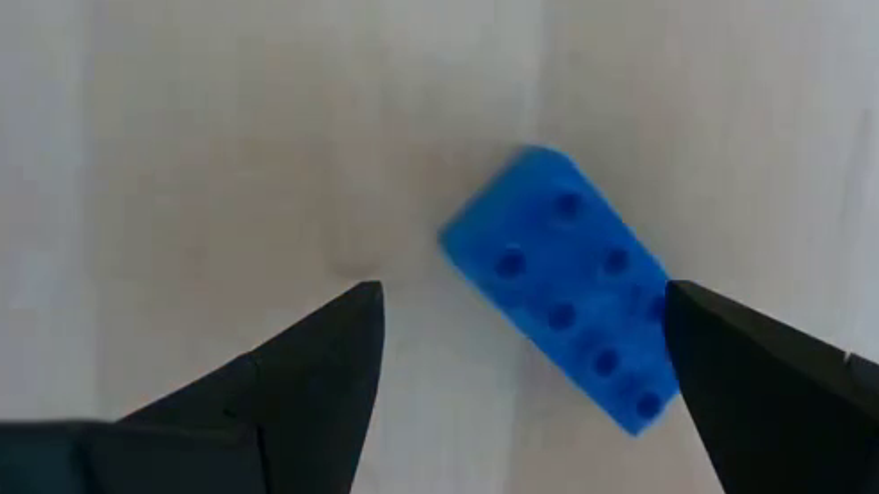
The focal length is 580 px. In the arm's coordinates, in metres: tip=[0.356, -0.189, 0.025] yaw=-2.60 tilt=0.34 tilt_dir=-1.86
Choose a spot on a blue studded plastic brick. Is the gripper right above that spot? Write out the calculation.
Blue studded plastic brick: at (539, 239)
Where the gripper would land: (508, 288)
Offset right in the image ≈ 0.006 m
Offset up in the image ≈ 0.010 m
Image right, in the arm's axes = (cos(yaw), sin(yaw)) = (cos(-2.60), sin(-2.60)) = (-0.857, -0.516)
Image up, in the arm's axes = (-sin(yaw), cos(yaw)) = (0.516, -0.857)
Move = offset right · image right + offset up · image up = 0.006 · (-0.857, -0.516) + 0.010 · (0.516, -0.857) = (0.000, -0.012) m
New position = tip + move = (0.356, -0.189) + (0.000, -0.012) = (0.356, -0.201) m
Length of the move = √(0.000² + (-0.012)²) = 0.012 m
Lined up (within 0.02 m)? 0.012 < 0.02, so yes
